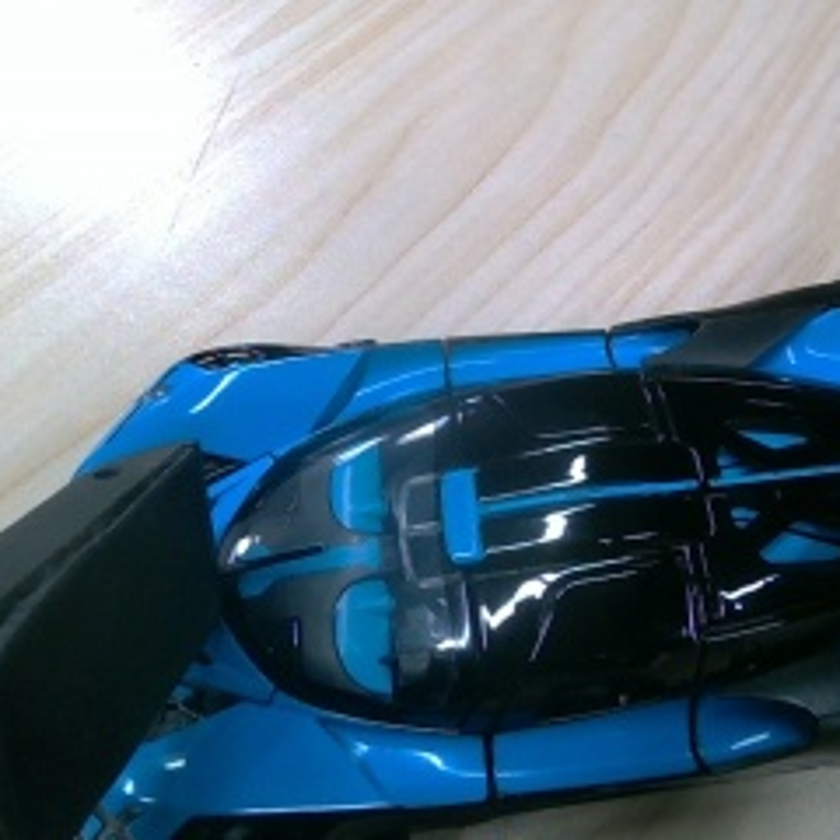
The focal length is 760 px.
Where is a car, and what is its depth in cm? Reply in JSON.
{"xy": [586, 540], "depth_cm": 8.7}
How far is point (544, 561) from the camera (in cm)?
8.6
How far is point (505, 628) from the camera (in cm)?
8.5
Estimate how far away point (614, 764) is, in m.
0.087
